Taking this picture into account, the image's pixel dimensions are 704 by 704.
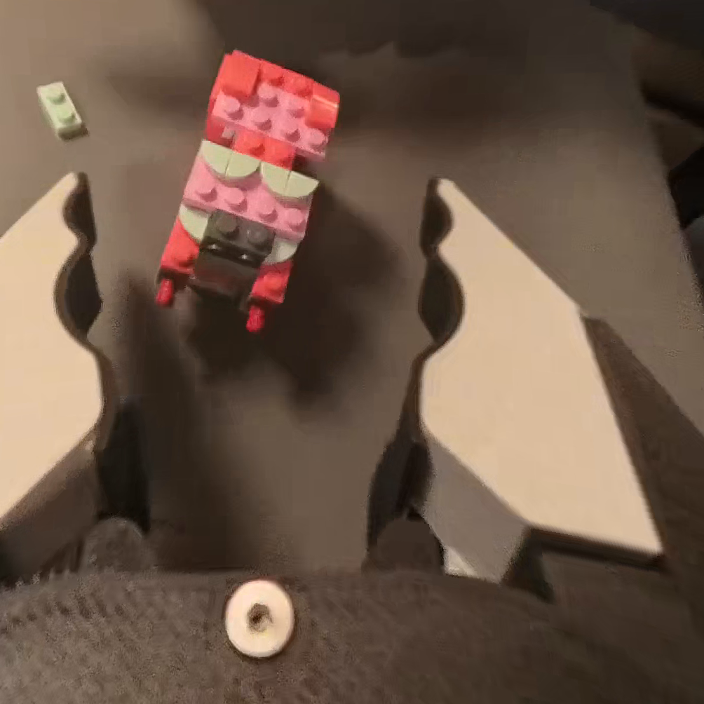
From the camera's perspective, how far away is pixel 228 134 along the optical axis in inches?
5.46

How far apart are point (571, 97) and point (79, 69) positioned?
0.21m

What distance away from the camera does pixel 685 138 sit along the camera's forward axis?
1.422 feet

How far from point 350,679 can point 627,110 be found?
27.9cm

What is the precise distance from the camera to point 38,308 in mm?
84

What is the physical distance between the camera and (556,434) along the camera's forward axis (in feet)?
0.26

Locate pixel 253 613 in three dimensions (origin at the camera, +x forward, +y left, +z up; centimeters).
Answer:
(5.8, 1.0, -2.3)

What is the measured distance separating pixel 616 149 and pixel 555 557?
0.23m

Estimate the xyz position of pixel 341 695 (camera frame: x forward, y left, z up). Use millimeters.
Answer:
(53, 2, -26)

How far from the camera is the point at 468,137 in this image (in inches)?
8.63

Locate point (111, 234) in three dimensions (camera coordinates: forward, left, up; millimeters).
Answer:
(155, 71, 35)

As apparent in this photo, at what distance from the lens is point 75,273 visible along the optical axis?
91mm

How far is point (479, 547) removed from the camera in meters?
0.08

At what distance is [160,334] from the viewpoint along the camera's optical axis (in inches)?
6.16

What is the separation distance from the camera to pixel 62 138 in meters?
0.15
